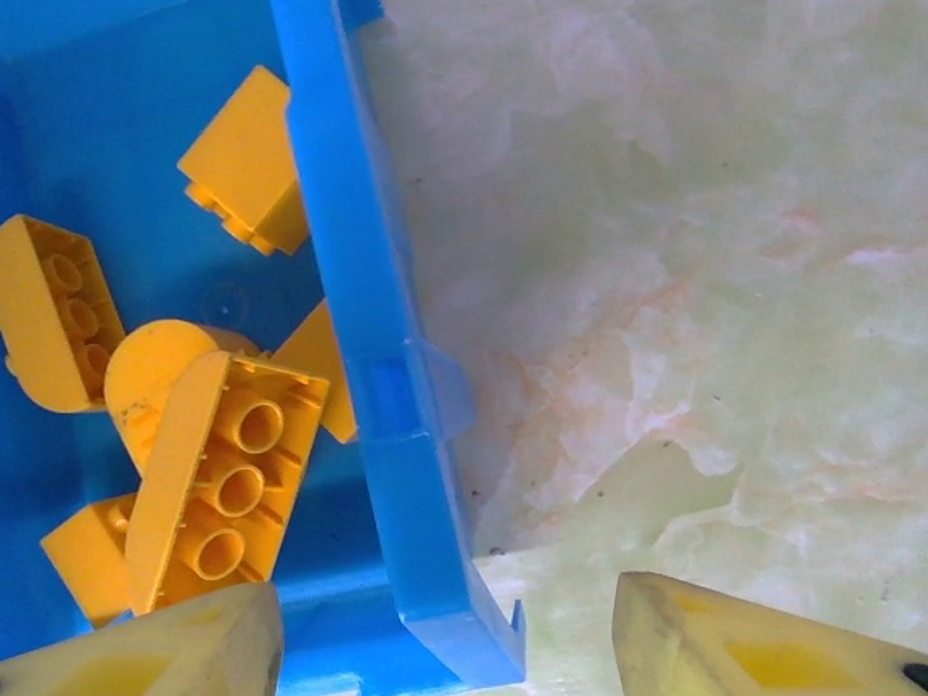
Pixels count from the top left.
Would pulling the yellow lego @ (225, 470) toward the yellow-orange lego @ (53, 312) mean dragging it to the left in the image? yes
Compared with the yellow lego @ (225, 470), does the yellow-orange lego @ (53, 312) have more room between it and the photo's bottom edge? yes
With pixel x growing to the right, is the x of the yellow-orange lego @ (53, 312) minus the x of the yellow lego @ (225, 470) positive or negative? negative
